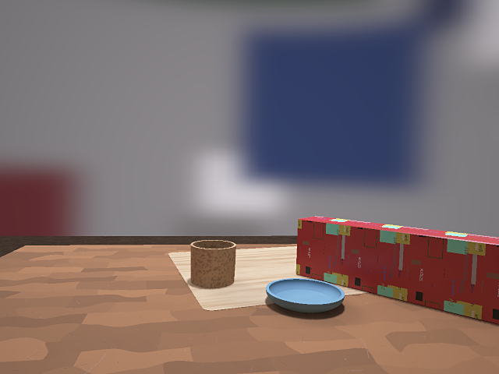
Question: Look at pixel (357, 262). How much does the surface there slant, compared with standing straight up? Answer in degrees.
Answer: 0°.

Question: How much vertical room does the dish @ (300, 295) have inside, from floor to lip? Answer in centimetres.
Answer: 0.9 cm.

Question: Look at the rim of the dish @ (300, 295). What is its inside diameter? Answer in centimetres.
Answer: 6.5 cm.

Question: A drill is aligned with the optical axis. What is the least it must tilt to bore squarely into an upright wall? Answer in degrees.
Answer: 2°.

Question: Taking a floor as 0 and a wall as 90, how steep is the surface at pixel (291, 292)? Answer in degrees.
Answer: 2°.

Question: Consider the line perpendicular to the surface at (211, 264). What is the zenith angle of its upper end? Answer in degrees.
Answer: 89°.

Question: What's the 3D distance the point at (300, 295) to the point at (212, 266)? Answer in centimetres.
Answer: 9.1 cm.

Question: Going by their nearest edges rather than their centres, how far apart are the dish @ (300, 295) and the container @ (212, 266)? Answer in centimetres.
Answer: 4.6 cm.

